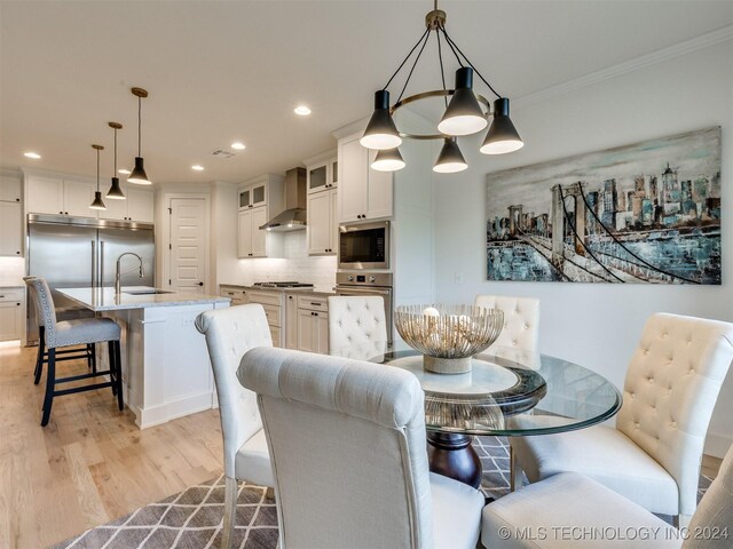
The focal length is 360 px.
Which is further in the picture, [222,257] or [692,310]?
[222,257]

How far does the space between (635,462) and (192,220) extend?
6.18m

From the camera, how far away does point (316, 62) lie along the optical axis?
2.47 meters

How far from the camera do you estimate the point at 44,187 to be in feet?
16.8

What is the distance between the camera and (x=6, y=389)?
3309 mm

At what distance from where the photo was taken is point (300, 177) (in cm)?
490

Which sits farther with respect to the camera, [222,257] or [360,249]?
[222,257]

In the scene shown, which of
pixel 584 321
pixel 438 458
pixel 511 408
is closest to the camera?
pixel 511 408

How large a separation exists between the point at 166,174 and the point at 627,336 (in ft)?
19.2

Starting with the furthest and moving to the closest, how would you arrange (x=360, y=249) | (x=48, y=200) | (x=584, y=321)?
(x=48, y=200), (x=360, y=249), (x=584, y=321)

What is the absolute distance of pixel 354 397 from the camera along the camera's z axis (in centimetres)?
61

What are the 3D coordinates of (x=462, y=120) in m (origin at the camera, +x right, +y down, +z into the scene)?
(0.36, -0.58, 1.34)

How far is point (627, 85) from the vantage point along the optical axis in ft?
8.14

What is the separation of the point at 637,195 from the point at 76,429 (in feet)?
13.7

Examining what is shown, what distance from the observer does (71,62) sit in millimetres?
2480

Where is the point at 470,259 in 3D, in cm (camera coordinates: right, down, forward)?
(96, -14, 333)

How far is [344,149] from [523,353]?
8.62 ft

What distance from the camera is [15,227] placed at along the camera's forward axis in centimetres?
514

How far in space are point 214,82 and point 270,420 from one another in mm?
2789

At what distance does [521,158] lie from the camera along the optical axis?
299cm

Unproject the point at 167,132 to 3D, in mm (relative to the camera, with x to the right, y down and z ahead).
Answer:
(-2042, -1466, 3699)

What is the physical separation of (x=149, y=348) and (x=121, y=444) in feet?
2.04
